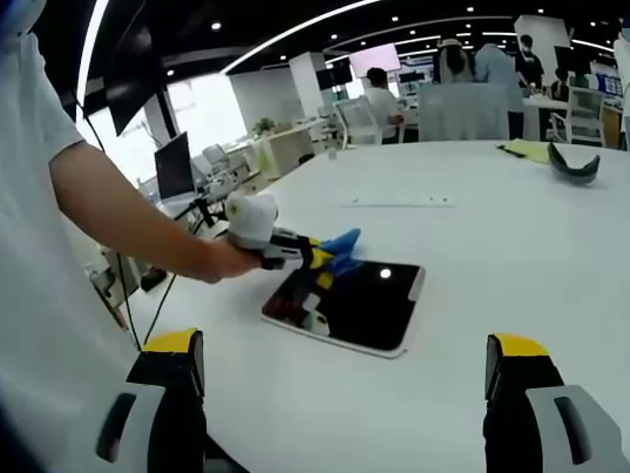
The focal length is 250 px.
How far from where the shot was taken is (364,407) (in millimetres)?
211

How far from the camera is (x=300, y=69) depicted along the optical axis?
5.06m

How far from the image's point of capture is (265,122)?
161.50 inches

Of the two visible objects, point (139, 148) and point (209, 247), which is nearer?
point (209, 247)

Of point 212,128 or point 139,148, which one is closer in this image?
point 139,148

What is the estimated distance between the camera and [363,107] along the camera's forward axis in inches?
77.20

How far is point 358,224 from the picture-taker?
53.6 cm

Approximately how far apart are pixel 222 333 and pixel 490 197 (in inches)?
24.10

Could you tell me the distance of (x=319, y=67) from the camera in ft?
16.50

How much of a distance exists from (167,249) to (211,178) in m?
3.72

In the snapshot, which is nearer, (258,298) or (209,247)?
(209,247)

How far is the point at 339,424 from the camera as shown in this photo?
0.663 ft

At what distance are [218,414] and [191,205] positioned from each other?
2.286 feet

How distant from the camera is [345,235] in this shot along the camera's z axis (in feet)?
1.43

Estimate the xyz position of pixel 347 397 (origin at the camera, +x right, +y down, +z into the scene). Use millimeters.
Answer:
(32, 177, 228)

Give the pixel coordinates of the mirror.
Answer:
[354, 305]

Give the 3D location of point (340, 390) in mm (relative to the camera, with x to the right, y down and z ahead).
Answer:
(25, 174, 239)

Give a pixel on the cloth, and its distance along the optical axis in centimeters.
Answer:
(340, 249), 42.9 centimeters

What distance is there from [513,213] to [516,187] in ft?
0.45
